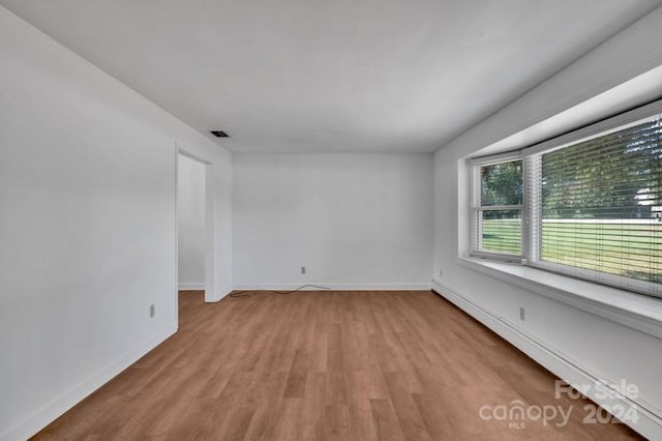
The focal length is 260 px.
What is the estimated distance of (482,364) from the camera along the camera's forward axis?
7.59ft

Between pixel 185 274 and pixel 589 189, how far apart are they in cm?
571

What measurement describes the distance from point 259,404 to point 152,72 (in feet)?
8.55

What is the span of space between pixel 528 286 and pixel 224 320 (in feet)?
11.2

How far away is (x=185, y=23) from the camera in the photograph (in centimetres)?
150

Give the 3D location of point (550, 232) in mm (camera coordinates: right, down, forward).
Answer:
(2310, 125, 2748)

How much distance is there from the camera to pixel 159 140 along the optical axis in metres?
2.77

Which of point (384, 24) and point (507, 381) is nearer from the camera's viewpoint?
point (384, 24)

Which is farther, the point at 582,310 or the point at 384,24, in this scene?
the point at 582,310

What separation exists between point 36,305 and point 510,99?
3.98m

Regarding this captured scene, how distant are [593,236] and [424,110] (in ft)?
6.20

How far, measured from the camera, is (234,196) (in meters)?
4.75

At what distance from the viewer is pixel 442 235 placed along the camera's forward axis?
173 inches

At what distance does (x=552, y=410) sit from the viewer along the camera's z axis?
1.77 metres

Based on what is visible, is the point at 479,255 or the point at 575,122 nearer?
the point at 575,122

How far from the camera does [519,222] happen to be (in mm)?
3125

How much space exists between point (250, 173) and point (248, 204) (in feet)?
1.84

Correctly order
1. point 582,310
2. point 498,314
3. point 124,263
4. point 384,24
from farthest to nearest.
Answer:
point 498,314 → point 124,263 → point 582,310 → point 384,24

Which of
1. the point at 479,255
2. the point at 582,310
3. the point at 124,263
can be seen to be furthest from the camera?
the point at 479,255

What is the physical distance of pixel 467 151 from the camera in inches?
139

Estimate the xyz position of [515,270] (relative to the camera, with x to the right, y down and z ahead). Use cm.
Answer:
(201, 55, 284)

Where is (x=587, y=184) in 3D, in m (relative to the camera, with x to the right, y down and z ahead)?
(2.27, -0.32, 2.32)

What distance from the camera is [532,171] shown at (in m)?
2.98
